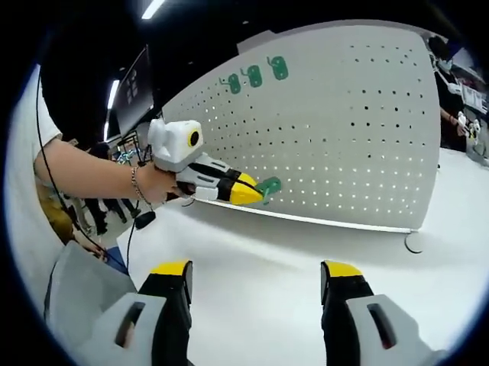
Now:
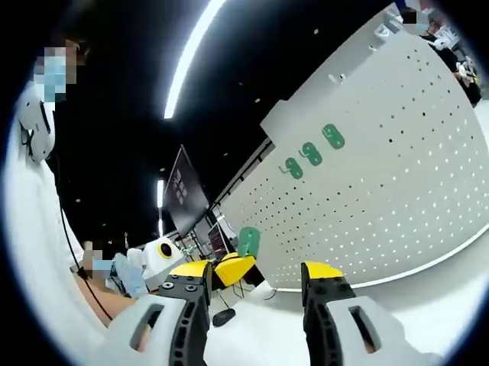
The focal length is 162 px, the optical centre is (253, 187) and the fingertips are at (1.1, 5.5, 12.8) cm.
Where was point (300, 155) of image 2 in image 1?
[241, 73]
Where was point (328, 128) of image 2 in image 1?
[277, 59]
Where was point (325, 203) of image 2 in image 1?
[256, 125]
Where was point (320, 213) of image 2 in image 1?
[246, 131]
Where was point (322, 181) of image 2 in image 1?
[258, 104]
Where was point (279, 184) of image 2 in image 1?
[217, 94]
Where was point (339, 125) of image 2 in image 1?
[289, 61]
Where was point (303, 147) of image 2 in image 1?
[249, 68]
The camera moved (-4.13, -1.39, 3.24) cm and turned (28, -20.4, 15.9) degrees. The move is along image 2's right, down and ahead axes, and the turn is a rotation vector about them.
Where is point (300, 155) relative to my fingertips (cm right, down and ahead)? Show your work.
Match in image 1: (241, 73)
Lens distortion: too large to triangulate
Estimated depth ~ 29.1 cm
Right of the camera ~ 8.7 cm
Down from the camera ~ -5.9 cm
From the fingertips = (right, down, depth) - fingertips = (8.7, -5.9, 29.1) - (1.1, 5.5, 12.8) = (7.6, -11.4, 16.3) cm
Is that point where the fingertips would close? no
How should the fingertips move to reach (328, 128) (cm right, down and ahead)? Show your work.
Match in image 1: (277, 59)
Lens distortion: too large to triangulate
Estimated depth ~ 23.6 cm
Right of the camera ~ 12.3 cm
Down from the camera ~ -9.8 cm
From the fingertips = (right, down, depth) - fingertips = (12.3, -9.8, 23.6) - (1.1, 5.5, 12.8) = (11.2, -15.3, 10.8) cm
Is that point where the fingertips would close? no
